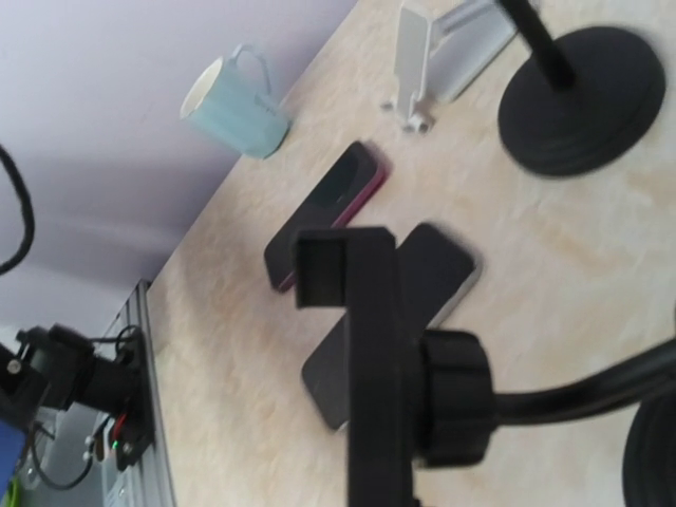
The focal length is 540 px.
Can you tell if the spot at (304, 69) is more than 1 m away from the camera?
Nope

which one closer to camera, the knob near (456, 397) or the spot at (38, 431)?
The knob near (456, 397)

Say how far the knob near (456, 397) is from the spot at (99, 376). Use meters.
0.573 m

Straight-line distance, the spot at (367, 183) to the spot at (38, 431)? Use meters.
0.725 m

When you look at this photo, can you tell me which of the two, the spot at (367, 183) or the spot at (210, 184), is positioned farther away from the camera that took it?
The spot at (210, 184)

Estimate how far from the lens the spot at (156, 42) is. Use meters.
0.650 m

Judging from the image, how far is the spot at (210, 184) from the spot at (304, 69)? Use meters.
0.212 m

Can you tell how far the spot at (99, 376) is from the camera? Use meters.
0.576 m

